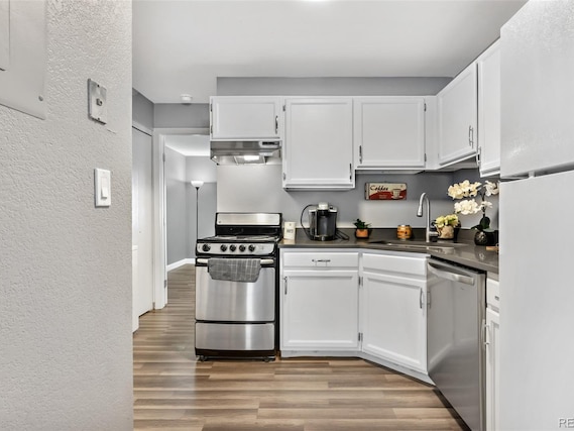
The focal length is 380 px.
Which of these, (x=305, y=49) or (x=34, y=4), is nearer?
(x=34, y=4)

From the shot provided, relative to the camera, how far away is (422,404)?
86.7 inches

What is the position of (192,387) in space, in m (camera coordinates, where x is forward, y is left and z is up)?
(2.50, 0.61, -1.12)

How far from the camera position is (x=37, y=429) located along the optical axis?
2.56 feet

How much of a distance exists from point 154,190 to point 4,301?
3927 millimetres

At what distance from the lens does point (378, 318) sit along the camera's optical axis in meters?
2.76

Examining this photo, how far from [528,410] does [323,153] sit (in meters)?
2.53

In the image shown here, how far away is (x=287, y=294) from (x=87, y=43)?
2.27m

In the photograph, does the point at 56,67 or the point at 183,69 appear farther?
the point at 183,69

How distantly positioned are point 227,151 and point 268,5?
1223 mm

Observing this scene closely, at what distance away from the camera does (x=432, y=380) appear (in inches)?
91.5

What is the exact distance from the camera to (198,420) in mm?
2093

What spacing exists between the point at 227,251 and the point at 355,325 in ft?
3.71

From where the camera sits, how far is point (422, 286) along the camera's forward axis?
2450mm

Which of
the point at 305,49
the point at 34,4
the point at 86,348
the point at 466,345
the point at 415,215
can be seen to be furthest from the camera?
the point at 415,215

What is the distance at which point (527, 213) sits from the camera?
949 millimetres

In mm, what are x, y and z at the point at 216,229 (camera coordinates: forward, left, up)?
(3589, 658, -132)

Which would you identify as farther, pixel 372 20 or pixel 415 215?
pixel 415 215

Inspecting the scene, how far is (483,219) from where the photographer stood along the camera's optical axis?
98.7 inches

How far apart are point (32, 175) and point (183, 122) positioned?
3903 millimetres

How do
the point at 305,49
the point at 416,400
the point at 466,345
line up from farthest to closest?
the point at 305,49
the point at 416,400
the point at 466,345

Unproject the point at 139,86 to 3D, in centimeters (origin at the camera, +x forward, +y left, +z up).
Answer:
(387, 147, 129)

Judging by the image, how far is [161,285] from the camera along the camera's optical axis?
4.52 meters
